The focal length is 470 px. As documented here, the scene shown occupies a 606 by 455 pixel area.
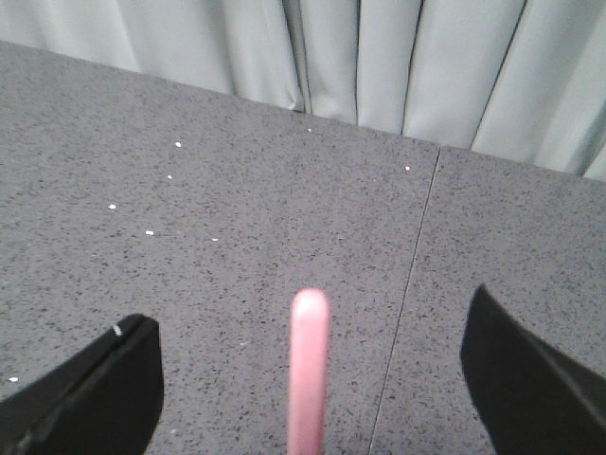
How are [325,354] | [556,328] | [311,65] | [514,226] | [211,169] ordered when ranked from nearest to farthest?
[325,354] < [556,328] < [514,226] < [211,169] < [311,65]

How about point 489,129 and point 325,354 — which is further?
point 489,129

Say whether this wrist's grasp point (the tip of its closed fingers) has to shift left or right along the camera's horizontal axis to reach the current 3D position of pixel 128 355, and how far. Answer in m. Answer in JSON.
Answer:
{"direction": "left", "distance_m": 0.039}

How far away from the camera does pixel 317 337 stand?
0.10 meters

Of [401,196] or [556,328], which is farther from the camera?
[401,196]

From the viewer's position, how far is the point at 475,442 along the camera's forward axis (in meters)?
0.28

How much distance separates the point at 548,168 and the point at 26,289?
18.52 inches

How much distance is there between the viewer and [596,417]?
0.07 meters

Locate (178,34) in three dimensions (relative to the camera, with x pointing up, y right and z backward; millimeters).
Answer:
(193, -129, -499)

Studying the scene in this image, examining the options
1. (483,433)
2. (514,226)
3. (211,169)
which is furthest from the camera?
(211,169)

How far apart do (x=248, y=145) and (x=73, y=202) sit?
0.17m

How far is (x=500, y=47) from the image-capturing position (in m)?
0.40

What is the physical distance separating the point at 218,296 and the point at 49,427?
271 millimetres

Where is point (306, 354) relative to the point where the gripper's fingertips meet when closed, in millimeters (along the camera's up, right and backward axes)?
(3, -2, 19)

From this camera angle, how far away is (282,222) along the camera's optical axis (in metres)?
0.39

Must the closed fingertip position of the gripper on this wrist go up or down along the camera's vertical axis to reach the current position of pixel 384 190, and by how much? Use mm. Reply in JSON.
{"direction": "up", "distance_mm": 56}

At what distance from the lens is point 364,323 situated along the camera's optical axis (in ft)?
1.08

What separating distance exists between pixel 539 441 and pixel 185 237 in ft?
1.06

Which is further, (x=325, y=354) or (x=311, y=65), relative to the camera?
(x=311, y=65)

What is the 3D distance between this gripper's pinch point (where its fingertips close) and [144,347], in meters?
0.04

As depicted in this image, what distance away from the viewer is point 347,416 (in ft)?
0.93

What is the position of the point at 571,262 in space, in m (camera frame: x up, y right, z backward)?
(-0.037, 0.219, -0.379)

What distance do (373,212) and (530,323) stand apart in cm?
14.7

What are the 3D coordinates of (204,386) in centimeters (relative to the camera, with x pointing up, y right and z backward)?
(-10.6, -6.0, -29.3)

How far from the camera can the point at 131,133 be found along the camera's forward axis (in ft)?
1.54

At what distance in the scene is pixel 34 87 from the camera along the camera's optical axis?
516 millimetres

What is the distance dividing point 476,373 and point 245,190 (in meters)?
0.33
